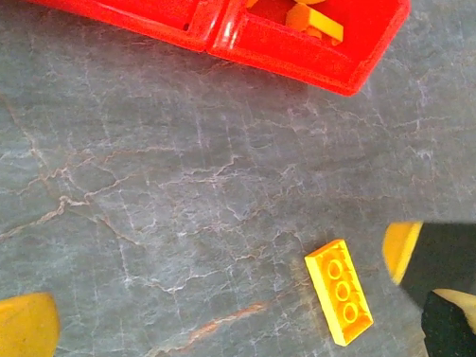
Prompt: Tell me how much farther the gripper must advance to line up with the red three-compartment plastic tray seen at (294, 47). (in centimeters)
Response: 17.7

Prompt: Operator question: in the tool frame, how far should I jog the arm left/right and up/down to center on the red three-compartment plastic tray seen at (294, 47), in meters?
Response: right 0.035, then up 0.041

